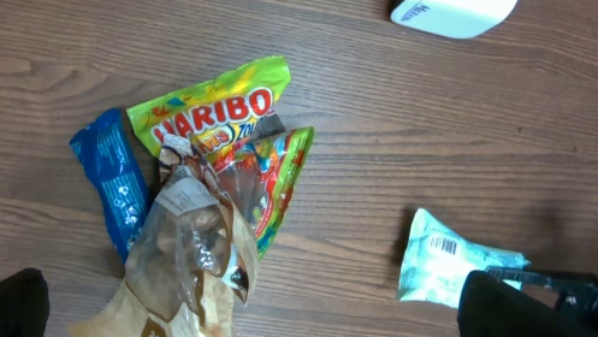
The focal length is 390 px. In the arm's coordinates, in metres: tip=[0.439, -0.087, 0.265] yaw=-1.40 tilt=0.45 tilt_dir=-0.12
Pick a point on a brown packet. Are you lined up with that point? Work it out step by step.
Brown packet: pixel (163, 327)
Going straight down, the gripper lands at: (210, 191)
Gap right in the image ~ -0.033 m
Gap up in the image ~ -0.093 m
Image right, in the arm's axes = (cos(yaw), sin(yaw)) = (cos(-1.40), sin(-1.40)) = (0.170, -0.985)
Image up, in the arm's axes = (-sin(yaw), cos(yaw)) = (0.985, 0.170)
Move = gap right * image right + gap up * image up = -0.033 * (0.170, -0.985) + (-0.093) * (0.985, 0.170) = (-0.097, 0.017) m
Goal = tip + move = (0.439, -0.087) + (-0.097, 0.017) = (0.342, -0.070) m
Distance to move = sqrt((-0.097)**2 + 0.017**2) = 0.098 m
Lined up (within 0.02 m)? 0.098 >= 0.02, so no
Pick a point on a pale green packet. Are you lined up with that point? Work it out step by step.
Pale green packet: pixel (443, 256)
Going straight down, the gripper lands at: (210, 191)
Gap right in the image ~ 0.220 m
Gap up in the image ~ -0.069 m
Image right, in the arm's axes = (cos(yaw), sin(yaw)) = (cos(-1.40), sin(-1.40)) = (0.170, -0.985)
Image up, in the arm's axes = (-sin(yaw), cos(yaw)) = (0.985, 0.170)
Move = gap right * image right + gap up * image up = 0.220 * (0.170, -0.985) + (-0.069) * (0.985, 0.170) = (-0.031, -0.228) m
Goal = tip + move = (0.439, -0.087) + (-0.031, -0.228) = (0.408, -0.315) m
Distance to move = sqrt((-0.031)**2 + (-0.228)**2) = 0.230 m
Lined up (within 0.02 m)? 0.230 >= 0.02, so no
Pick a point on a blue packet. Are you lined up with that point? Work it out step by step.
Blue packet: pixel (100, 147)
Going straight down, the gripper lands at: (210, 191)
Gap right in the image ~ -0.084 m
Gap up in the image ~ 0.032 m
Image right, in the arm's axes = (cos(yaw), sin(yaw)) = (cos(-1.40), sin(-1.40)) = (0.170, -0.985)
Image up, in the arm's axes = (-sin(yaw), cos(yaw)) = (0.985, 0.170)
Move = gap right * image right + gap up * image up = -0.084 * (0.170, -0.985) + 0.032 * (0.985, 0.170) = (0.017, 0.088) m
Goal = tip + move = (0.439, -0.087) + (0.017, 0.088) = (0.456, 0.001) m
Distance to move = sqrt(0.017**2 + 0.088**2) = 0.090 m
Lined up (within 0.02 m)? 0.090 >= 0.02, so no
